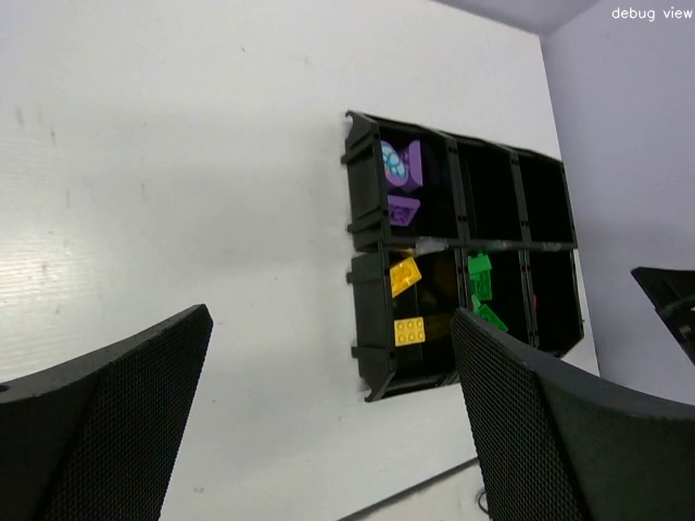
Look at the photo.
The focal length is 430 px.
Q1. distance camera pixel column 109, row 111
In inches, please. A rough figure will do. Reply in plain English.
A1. Maybe 16 inches.

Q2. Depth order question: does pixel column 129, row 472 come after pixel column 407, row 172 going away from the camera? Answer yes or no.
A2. No

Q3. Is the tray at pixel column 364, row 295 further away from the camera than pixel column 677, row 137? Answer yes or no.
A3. No

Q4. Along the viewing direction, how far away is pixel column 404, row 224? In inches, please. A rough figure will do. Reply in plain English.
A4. I'd say 22 inches.

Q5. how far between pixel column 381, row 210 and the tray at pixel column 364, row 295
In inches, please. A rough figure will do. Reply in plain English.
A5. I get 4 inches.

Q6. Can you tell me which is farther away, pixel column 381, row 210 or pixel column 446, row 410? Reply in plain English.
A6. That's pixel column 446, row 410.

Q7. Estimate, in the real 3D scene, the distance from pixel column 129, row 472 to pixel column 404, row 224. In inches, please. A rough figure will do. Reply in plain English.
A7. ~19 inches

